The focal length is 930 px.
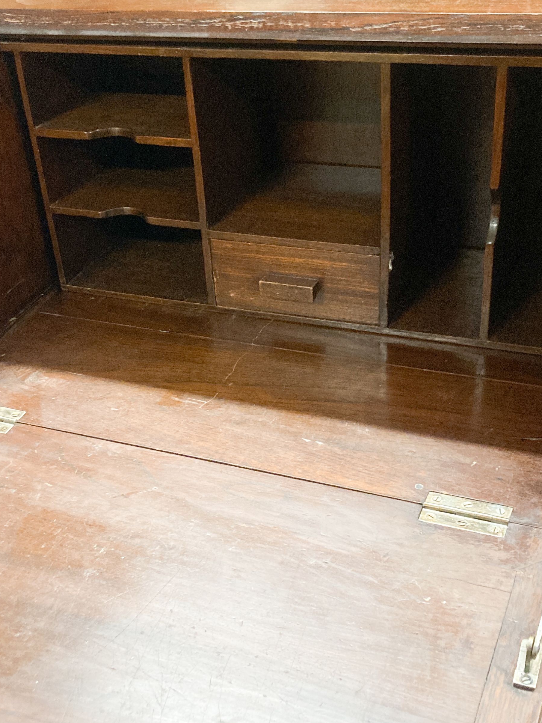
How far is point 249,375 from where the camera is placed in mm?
1267

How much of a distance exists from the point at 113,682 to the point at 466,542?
382 millimetres

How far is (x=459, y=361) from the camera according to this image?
1.26 metres

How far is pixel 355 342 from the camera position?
1328mm

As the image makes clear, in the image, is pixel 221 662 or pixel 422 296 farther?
pixel 422 296

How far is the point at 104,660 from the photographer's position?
853 millimetres

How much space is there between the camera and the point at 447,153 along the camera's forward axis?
4.72 feet

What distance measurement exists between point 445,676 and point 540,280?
74cm

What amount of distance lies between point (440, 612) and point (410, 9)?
2.23 ft

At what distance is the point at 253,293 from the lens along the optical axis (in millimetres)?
1395

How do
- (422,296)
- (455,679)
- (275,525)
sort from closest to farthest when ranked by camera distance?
(455,679) < (275,525) < (422,296)

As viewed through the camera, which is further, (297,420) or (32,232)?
(32,232)

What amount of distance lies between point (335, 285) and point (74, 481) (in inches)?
18.7

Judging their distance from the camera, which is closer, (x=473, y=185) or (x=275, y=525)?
(x=275, y=525)

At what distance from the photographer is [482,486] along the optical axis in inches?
40.7

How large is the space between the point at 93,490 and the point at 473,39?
2.16 feet

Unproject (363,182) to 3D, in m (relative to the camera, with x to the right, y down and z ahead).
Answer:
(0.14, -0.28, 1.48)

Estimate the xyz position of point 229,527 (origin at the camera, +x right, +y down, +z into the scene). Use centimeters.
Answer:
(-5, 18, 100)

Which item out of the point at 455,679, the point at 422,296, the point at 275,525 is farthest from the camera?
the point at 422,296

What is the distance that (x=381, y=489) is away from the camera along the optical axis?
3.41ft

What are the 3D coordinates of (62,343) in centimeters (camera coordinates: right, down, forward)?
(-31, -3, 137)

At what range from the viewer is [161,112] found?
1434 millimetres

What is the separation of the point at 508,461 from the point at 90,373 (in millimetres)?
576
